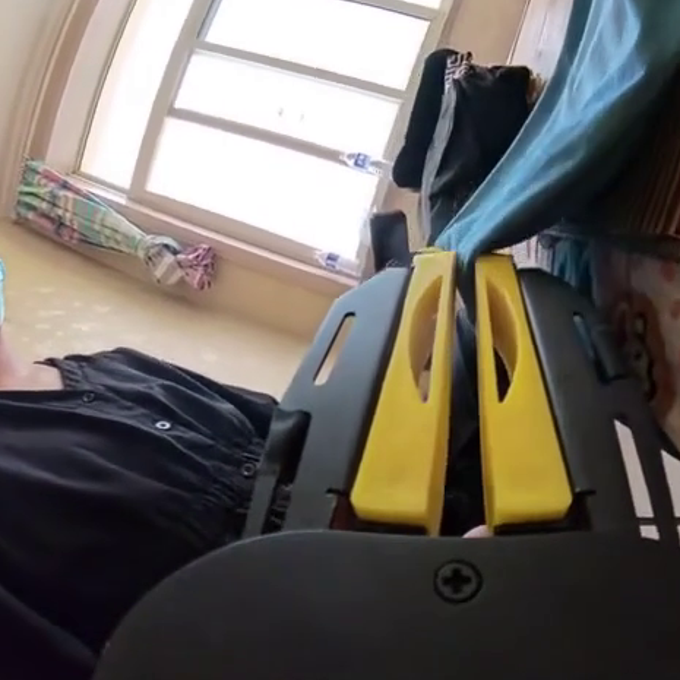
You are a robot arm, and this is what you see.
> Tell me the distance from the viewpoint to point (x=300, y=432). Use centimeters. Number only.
8.1
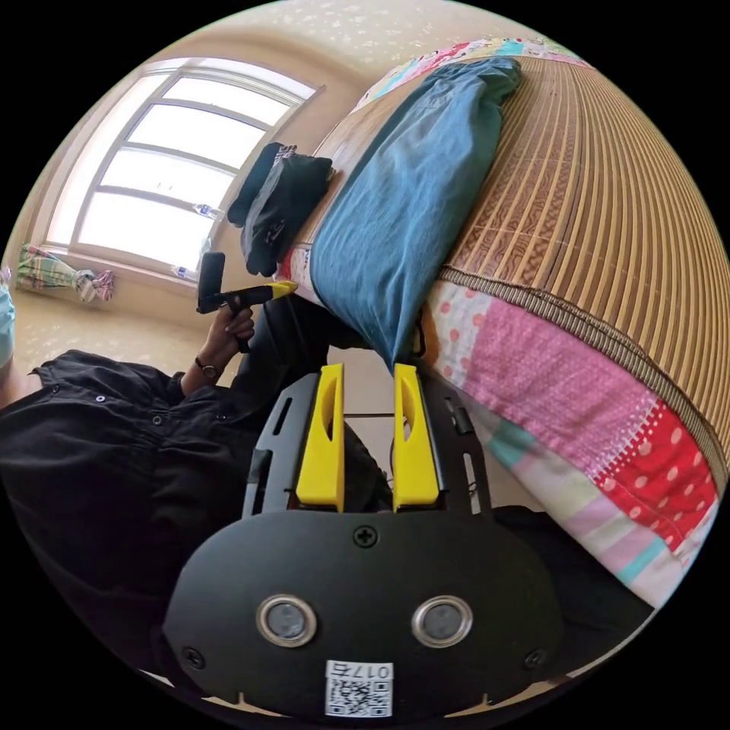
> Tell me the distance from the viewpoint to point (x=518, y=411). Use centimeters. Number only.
13.7
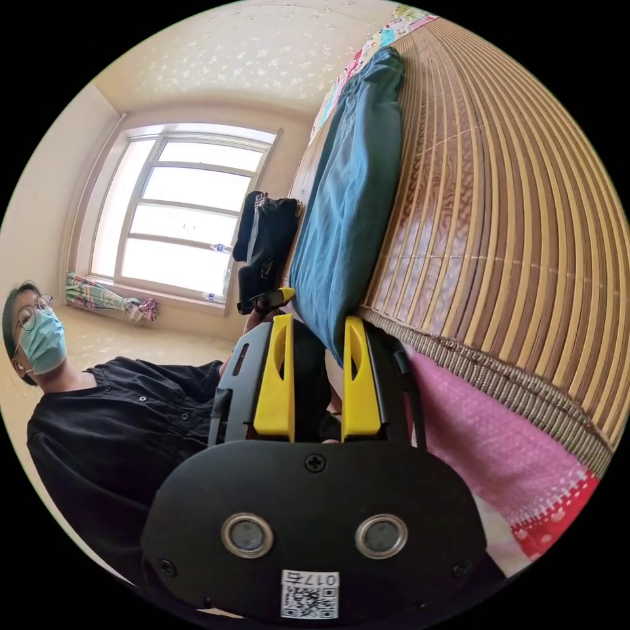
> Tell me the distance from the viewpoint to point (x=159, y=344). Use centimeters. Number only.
142.4
